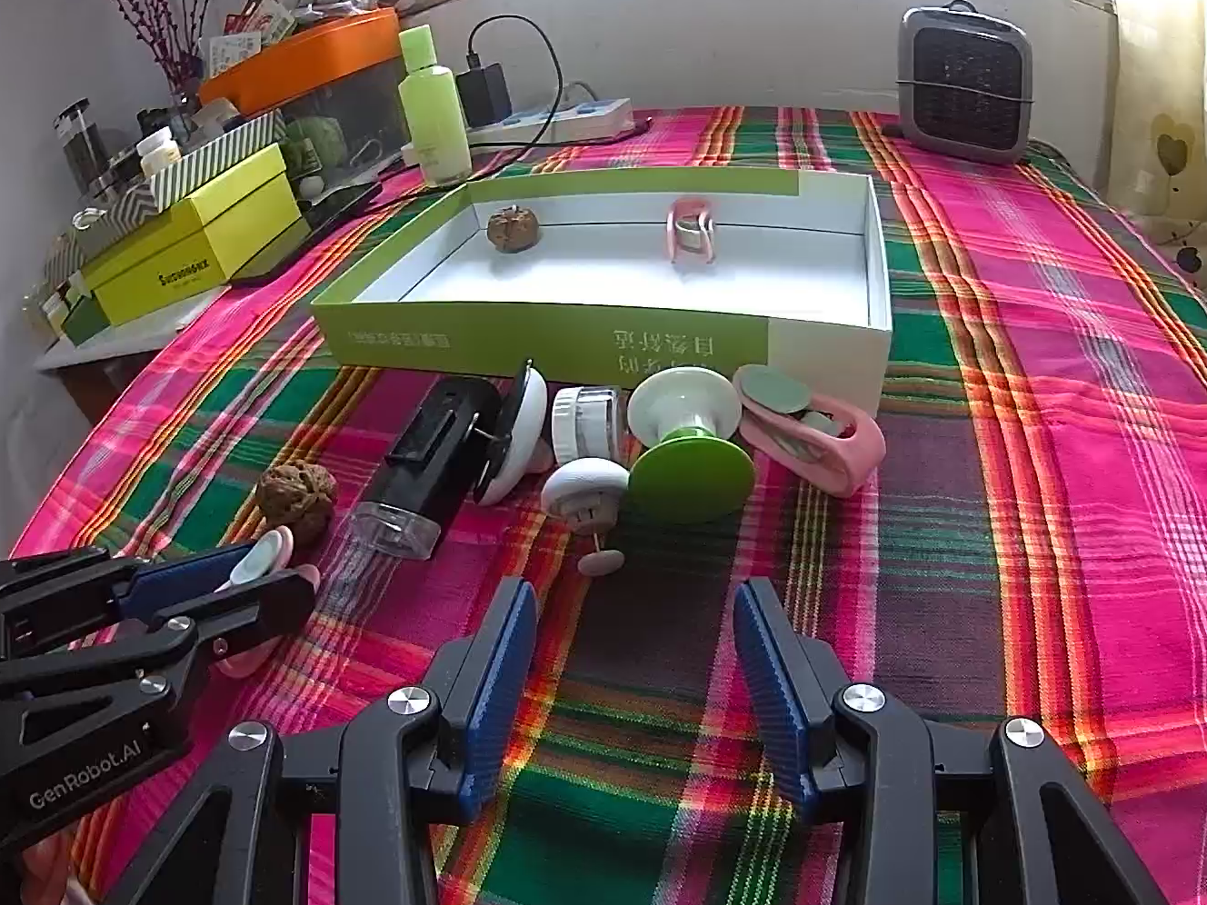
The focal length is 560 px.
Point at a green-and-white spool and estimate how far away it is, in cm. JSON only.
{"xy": [689, 443], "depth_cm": 13.7}
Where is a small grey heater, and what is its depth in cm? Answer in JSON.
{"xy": [966, 84], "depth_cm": 31.6}
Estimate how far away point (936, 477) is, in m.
0.155
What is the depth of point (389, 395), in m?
0.226
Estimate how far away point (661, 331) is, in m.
0.179
